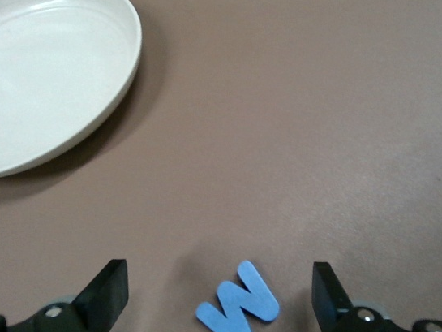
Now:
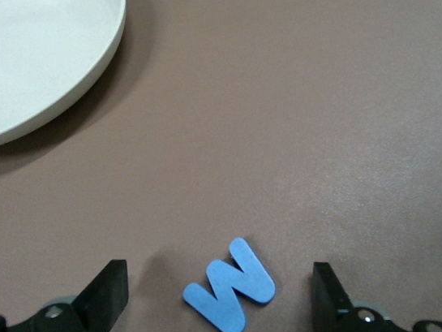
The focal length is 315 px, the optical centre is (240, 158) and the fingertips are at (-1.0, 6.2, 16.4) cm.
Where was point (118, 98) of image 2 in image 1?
[134, 125]
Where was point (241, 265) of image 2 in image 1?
[248, 286]
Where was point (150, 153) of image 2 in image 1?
[163, 179]
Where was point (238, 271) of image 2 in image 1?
[246, 291]
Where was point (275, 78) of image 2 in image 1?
[279, 109]
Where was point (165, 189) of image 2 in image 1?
[178, 213]
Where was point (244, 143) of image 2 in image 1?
[250, 171]
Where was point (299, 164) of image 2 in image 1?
[301, 192]
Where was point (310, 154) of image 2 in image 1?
[311, 182]
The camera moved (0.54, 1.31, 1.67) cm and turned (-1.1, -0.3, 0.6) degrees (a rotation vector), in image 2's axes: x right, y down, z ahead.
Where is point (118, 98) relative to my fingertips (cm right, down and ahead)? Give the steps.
Match in image 1: (134, 125)
Lens distortion: small
With the camera's turn undone = (134, 125) rotated by (1.1, 0.3, -0.6) degrees = (135, 120)
Parallax in y = 120 - 98 = 22 px
Pixels from centre = 120 - 158 = -38 px
Depth = (focal length * move down - pixels from centre * move ahead) / parallax = (315 * 1.31 - (-38) * 1.67) / 22 = (412.65 - (-63.46)) / 22 = 476.11 / 22 = 21.6 cm
Right of the camera = (x - centre x) * depth / focal length = (118 - 240) * 21.6 / 315 = -8.4 cm
Down from the camera = (y - centre y) * depth / focal length = (98 - 158) * 21.6 / 315 = -4.1 cm
Offset = (right, down, depth) - fingertips = (-8.4, -4.1, 21.6) - (-1.0, 6.2, 16.4) = (-7.4, -10.3, 5.2) cm
Between the fingers? no
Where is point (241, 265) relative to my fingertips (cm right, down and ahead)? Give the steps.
Match in image 1: (248, 286)
Lens distortion: small
With the camera's turn undone = (248, 286) rotated by (1.1, 0.3, -0.6) degrees = (251, 279)
Parallax in y = 279 - 265 = 14 px
Pixels from centre = 279 - 158 = 121 px
Depth = (focal length * move down - pixels from centre * move ahead) / parallax = (315 * 1.31 - 121 * 1.67) / 14 = (412.65 - 202.07) / 14 = 210.58 / 14 = 15.0 cm
Right of the camera = (x - centre x) * depth / focal length = (241 - 240) * 15.0 / 315 = 0.0 cm
Down from the camera = (y - centre y) * depth / focal length = (265 - 158) * 15.0 / 315 = 5.1 cm
Offset = (right, down, depth) - fingertips = (0.0, 5.1, 15.0) - (-1.0, 6.2, 16.4) = (1.0, -1.1, -1.4) cm
Between the fingers? maybe
